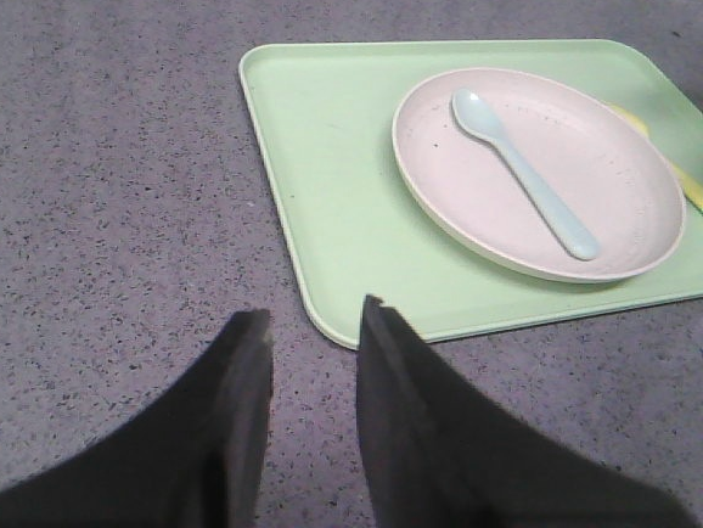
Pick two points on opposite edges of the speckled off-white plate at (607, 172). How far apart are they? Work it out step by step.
Real span ≈ 19.5 cm
Edge pixels: (399, 107), (677, 246)
Span in the image = sqrt((677 - 399)^2 + (246 - 107)^2) = 311 px
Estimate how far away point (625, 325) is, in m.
0.36
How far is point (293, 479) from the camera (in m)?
0.27
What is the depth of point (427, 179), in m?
0.41
